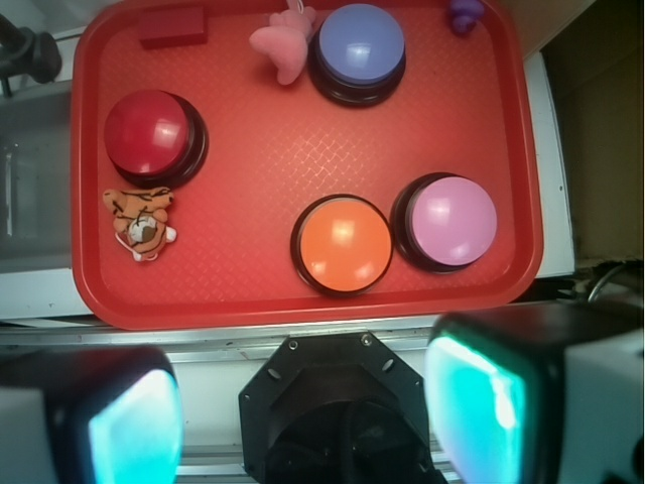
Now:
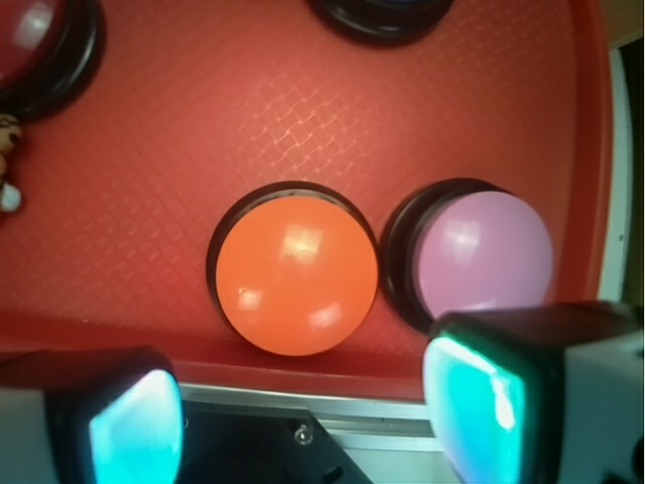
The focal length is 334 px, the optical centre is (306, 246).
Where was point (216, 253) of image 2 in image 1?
[296, 244]
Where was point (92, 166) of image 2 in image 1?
[214, 209]
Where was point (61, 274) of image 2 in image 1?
[205, 274]
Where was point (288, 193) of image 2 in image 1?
[330, 202]
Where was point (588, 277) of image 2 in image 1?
[532, 218]
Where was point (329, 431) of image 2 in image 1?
[380, 339]
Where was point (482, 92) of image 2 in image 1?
[435, 118]
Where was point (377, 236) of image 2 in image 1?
[387, 218]
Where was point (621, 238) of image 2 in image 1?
[561, 188]
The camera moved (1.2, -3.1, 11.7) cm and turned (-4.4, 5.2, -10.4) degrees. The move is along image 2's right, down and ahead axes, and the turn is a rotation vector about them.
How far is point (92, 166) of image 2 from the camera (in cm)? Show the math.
In image 1: (214, 209)
Lens distortion: too large to triangulate
Depth by eye ≈ 16.6 cm
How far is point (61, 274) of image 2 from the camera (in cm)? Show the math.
In image 1: (205, 274)
Lens distortion: too large to triangulate
Depth by eye ≈ 16.8 cm
